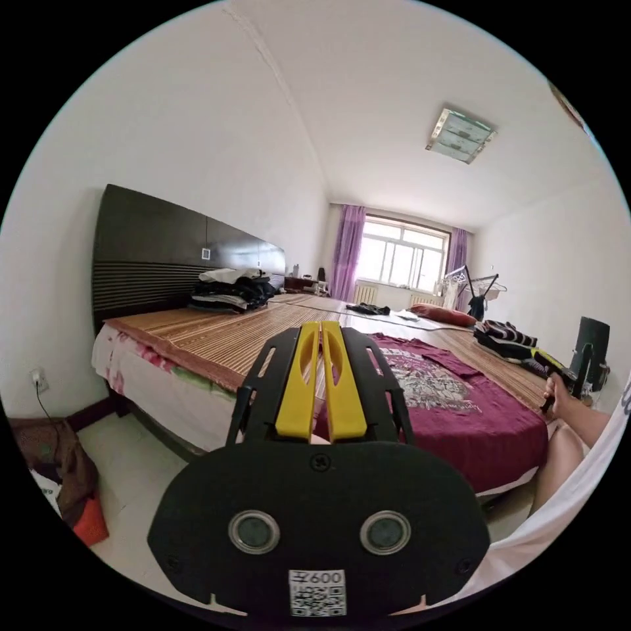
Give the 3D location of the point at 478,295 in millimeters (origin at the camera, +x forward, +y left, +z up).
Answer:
(3352, -3742, 599)

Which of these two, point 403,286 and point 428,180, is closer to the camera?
point 428,180

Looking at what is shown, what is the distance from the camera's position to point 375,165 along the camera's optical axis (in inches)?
114.19

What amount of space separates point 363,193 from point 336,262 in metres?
2.126

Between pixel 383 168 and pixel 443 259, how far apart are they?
11.372ft

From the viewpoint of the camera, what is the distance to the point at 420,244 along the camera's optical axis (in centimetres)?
501.9

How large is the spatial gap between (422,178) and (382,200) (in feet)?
5.016

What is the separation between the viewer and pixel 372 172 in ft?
10.406

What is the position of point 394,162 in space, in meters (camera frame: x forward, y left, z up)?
(2.658, -1.472, 3.098)

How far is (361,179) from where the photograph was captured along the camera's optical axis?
3.536 metres

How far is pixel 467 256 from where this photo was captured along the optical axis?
4.472m

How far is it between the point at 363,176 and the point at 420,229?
255.8 cm

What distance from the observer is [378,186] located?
3.687 meters

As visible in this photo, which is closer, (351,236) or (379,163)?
(379,163)

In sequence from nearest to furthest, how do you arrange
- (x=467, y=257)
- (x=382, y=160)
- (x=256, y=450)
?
(x=256, y=450) < (x=382, y=160) < (x=467, y=257)

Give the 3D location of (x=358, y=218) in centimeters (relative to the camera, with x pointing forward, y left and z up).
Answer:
(497.6, -118.5, 305.8)

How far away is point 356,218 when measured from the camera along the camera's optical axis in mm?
4984

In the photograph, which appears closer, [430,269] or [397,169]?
[397,169]

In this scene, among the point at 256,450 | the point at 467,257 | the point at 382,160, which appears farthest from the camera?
the point at 467,257

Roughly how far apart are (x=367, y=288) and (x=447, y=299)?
2.411 m

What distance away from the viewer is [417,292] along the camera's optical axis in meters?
5.263

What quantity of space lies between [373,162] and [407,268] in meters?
3.344

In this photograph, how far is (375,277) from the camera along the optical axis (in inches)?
217.31
